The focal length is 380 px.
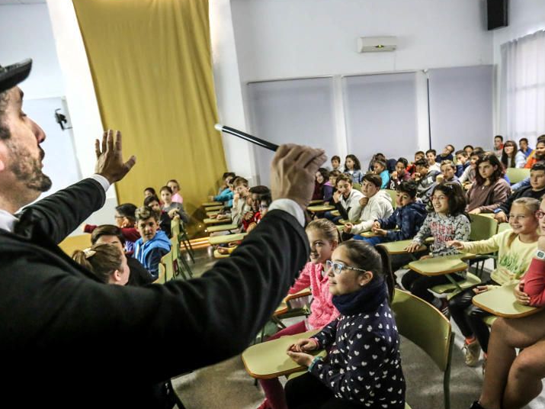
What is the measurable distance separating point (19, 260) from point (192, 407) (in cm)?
211

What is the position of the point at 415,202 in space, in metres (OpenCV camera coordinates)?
(1.31, -0.01, 3.40)

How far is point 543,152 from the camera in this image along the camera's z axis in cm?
534

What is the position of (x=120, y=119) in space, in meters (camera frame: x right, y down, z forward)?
(-2.50, -1.40, 6.38)

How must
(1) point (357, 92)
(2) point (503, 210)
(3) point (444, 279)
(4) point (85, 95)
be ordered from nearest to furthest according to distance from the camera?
(3) point (444, 279) → (2) point (503, 210) → (4) point (85, 95) → (1) point (357, 92)

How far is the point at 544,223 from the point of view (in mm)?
1705

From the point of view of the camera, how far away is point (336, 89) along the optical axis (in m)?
7.35

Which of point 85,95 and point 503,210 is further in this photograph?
point 85,95

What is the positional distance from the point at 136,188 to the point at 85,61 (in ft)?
7.06

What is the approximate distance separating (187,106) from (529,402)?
6106 mm

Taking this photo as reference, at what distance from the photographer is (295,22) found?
6.99 metres

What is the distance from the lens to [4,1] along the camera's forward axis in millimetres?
6038

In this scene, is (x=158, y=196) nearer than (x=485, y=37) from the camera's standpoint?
Yes

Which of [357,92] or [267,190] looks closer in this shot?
[267,190]

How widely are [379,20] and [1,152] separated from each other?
7948 mm

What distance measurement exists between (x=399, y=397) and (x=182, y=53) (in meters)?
6.35

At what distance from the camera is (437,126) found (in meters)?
7.78

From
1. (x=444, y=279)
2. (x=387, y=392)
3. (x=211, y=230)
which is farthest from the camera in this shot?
(x=211, y=230)

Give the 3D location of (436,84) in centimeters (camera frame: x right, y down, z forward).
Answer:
(334, -243, 766)

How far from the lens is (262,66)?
273 inches

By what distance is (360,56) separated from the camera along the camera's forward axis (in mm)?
7318

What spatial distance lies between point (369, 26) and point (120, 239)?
661 centimetres

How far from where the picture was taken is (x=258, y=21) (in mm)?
6841
